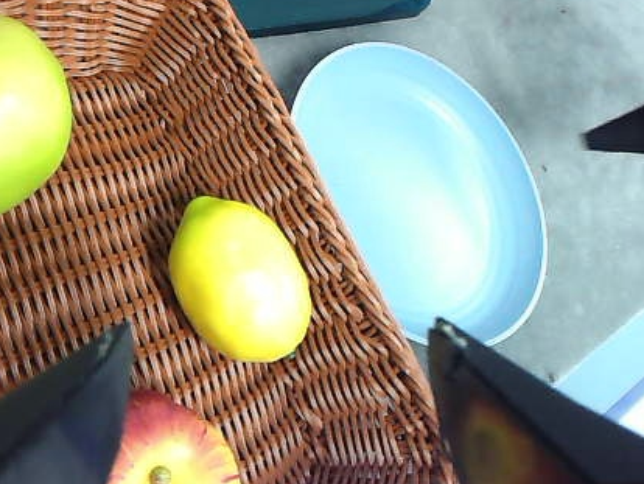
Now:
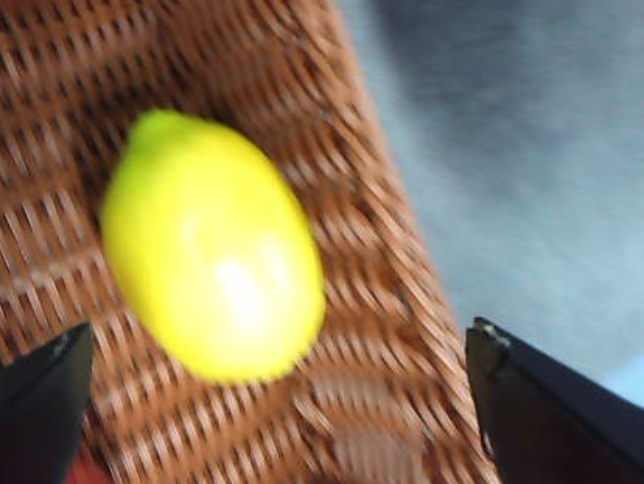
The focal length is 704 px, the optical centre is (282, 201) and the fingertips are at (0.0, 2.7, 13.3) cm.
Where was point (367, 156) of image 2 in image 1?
[330, 217]
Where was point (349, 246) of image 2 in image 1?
[324, 279]
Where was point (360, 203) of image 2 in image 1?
[328, 248]
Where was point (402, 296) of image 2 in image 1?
[362, 304]
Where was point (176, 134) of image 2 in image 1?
[217, 204]
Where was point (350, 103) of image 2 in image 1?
[316, 186]
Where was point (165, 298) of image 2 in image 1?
[218, 300]
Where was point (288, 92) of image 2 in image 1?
[275, 187]
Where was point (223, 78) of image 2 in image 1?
[231, 187]
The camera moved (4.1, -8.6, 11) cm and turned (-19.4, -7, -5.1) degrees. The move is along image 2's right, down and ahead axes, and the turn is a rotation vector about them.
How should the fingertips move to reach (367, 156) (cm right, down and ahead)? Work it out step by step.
In image 1: (330, 217)
Lens distortion: small
With the camera's turn undone = (330, 217) rotated by (19.4, 7, 5.1) degrees = (432, -22)
Parallax in y = -22 - 156 = -178 px
Pixels from centre = -22 - 201 = -223 px
Depth = (focal length * move down - pixels from centre * move ahead) / parallax = (704 * (-8.6) - (-223) * 11) / (-178) = (-6054.4 - (-2453)) / (-178) = -3601.4 / (-178) = 20.2 cm
Right of the camera = (x - centre x) * depth / focal length = (367 - 282) * 20.2 / 704 = 2.4 cm
Down from the camera = (y - centre y) * depth / focal length = (156 - 201) * 20.2 / 704 = -1.3 cm
From the fingertips = (right, down, depth) - fingertips = (2.4, -1.3, 20.2) - (0.0, 2.7, 13.3) = (2.4, -4.0, 6.9) cm
Between the fingers? no
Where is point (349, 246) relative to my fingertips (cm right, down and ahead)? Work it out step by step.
In image 1: (324, 279)
Lens distortion: small
With the camera's turn undone = (324, 279) rotated by (19.4, 7, 5.1) degrees = (417, 44)
Parallax in y = 44 - 246 = -202 px
Pixels from centre = 44 - 201 = -157 px
Depth = (focal length * move down - pixels from centre * move ahead) / parallax = (704 * (-8.6) - (-157) * 11) / (-202) = (-6054.4 - (-1727)) / (-202) = -4327.4 / (-202) = 21.4 cm
Right of the camera = (x - centre x) * depth / focal length = (349 - 282) * 21.4 / 704 = 2.0 cm
Down from the camera = (y - centre y) * depth / focal length = (246 - 201) * 21.4 / 704 = 1.4 cm
From the fingertips = (right, down, depth) - fingertips = (2.0, 1.4, 21.4) - (0.0, 2.7, 13.3) = (2.0, -1.3, 8.1) cm
Between the fingers? no
